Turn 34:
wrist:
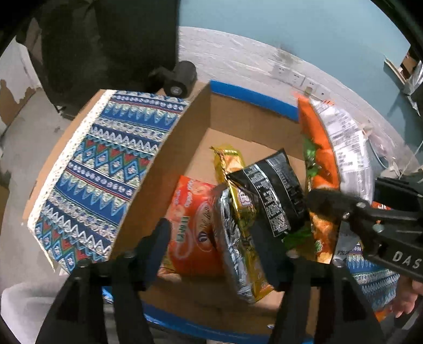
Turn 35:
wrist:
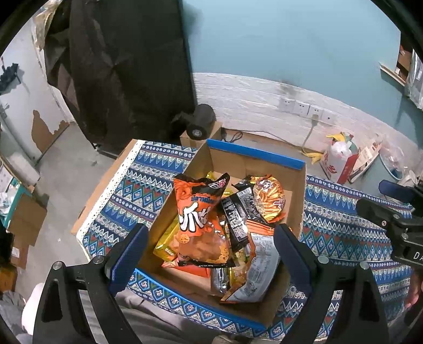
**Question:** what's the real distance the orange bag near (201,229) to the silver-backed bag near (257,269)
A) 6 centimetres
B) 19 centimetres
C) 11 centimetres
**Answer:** C) 11 centimetres

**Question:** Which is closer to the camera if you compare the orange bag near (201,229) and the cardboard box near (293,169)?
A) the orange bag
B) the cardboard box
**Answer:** A) the orange bag

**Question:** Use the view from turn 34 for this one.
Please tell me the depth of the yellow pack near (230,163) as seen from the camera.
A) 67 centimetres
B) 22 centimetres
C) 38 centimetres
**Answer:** B) 22 centimetres

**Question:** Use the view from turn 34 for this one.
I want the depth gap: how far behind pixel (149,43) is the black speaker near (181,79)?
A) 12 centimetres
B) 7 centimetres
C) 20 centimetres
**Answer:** C) 20 centimetres

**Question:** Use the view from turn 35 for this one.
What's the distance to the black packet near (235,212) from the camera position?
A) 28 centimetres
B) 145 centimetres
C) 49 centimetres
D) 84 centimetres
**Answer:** A) 28 centimetres

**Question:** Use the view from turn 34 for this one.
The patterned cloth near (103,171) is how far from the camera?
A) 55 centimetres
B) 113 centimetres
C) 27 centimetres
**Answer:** C) 27 centimetres

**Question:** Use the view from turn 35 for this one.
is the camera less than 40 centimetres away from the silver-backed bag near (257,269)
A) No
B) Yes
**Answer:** B) Yes

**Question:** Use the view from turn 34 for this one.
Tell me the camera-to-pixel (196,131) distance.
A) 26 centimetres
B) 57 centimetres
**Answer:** A) 26 centimetres

